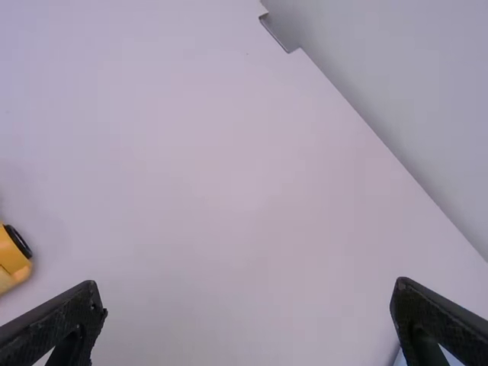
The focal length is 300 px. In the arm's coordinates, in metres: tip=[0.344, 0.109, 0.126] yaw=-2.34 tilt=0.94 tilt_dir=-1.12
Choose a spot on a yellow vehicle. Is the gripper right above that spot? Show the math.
Yellow vehicle: pixel (11, 260)
Going straight down, the gripper lands at: (159, 307)
Offset right in the picture ≈ -0.098 m
Offset up in the picture ≈ 0.026 m
Picture right, in the arm's axes = (cos(yaw), sin(yaw)) = (cos(-2.34), sin(-2.34)) = (-0.696, -0.718)
Picture up, in the arm's axes = (-sin(yaw), cos(yaw)) = (0.718, -0.696)
Move = offset right * picture right + offset up * picture up = -0.098 * (-0.696, -0.718) + 0.026 * (0.718, -0.696) = (0.087, 0.052) m
Goal = tip + move = (0.344, 0.109) + (0.087, 0.052) = (0.431, 0.161) m
Distance to move = sqrt(0.087^2 + 0.052^2) = 0.101 m
Lined up (within 0.02 m)? 0.101 >= 0.02, so no
